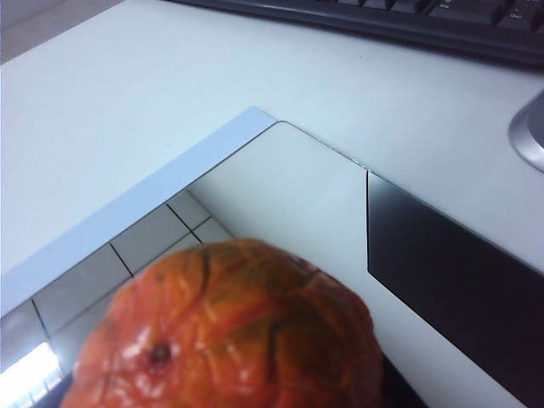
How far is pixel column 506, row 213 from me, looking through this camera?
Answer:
It's 15.8 cm away.
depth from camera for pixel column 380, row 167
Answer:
Close to 18.5 cm.
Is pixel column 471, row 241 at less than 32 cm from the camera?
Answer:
Yes.
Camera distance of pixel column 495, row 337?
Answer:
It's about 12.8 cm away.
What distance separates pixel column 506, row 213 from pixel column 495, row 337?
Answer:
Looks like 5.5 cm.
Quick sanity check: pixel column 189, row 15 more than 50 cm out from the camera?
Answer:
No.
